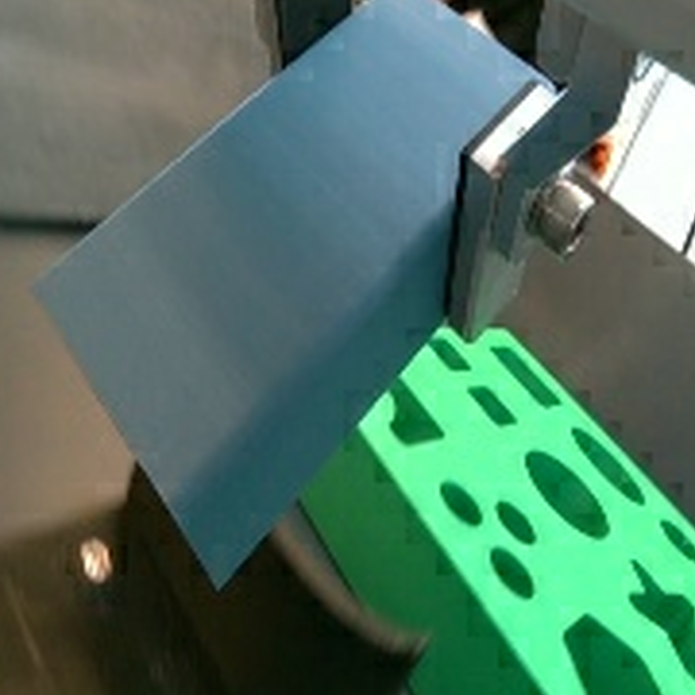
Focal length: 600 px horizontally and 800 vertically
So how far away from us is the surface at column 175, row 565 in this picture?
About 22.0 cm.
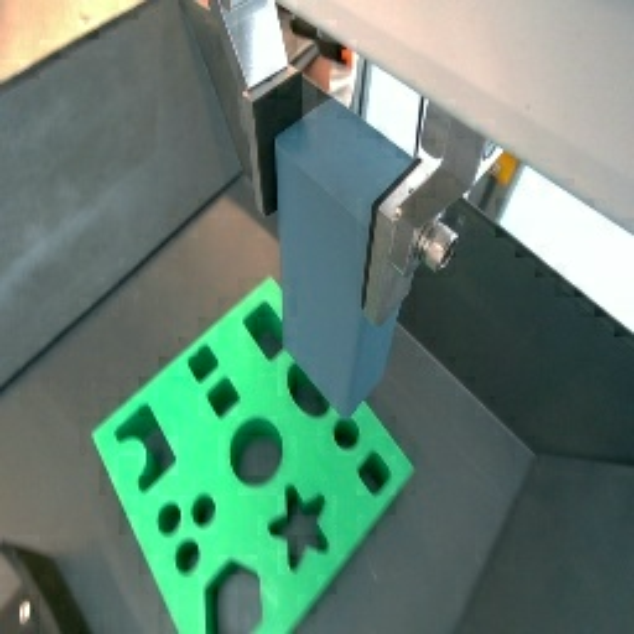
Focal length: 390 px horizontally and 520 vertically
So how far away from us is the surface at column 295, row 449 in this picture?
About 38.3 cm.
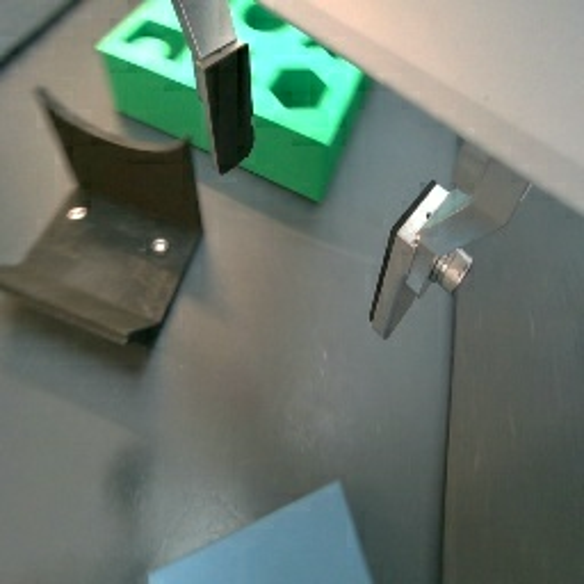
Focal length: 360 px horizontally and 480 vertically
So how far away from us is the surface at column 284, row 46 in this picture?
About 34.1 cm.
